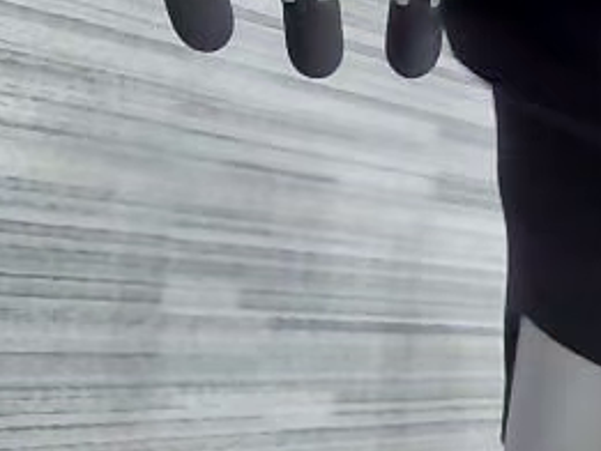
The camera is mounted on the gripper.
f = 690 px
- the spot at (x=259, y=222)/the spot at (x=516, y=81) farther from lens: spot at (x=259, y=222)
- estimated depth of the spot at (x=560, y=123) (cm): 6
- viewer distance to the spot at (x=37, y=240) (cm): 60
